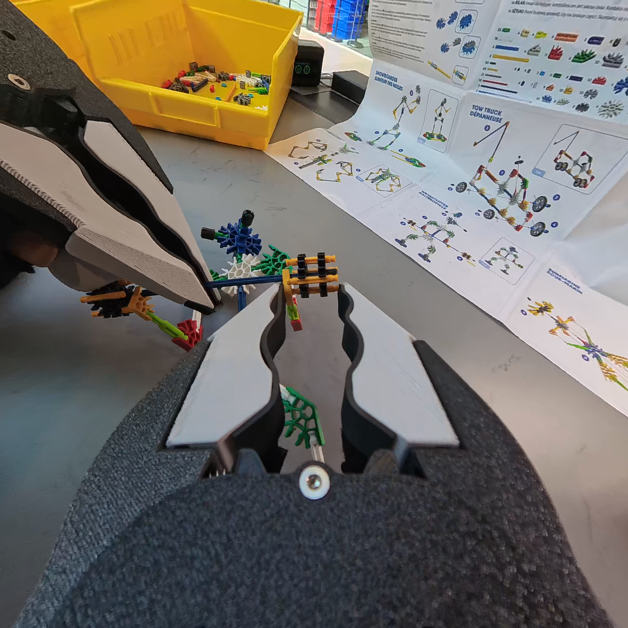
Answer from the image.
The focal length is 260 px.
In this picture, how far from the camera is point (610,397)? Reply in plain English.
Seen from the camera, point (610,397) lies at a depth of 225 mm.

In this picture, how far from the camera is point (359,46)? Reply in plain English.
Measured from the camera, point (359,46) is 3731 mm away.

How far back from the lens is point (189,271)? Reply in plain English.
The range from the camera to point (189,271) is 133 mm.

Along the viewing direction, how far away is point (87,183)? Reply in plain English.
The distance between the lens and point (87,183) is 110 mm.

